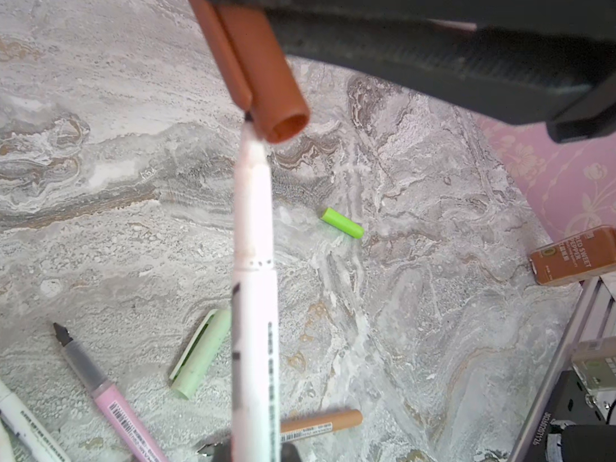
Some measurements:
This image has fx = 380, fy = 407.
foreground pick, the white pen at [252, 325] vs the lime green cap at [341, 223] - the white pen
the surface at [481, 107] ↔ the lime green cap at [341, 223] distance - 245 millimeters
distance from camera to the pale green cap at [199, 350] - 225 millimeters
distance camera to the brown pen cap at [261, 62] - 76 millimeters
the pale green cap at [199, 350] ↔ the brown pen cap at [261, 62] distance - 189 millimeters
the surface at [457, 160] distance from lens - 509 millimeters
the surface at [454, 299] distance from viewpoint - 403 millimeters
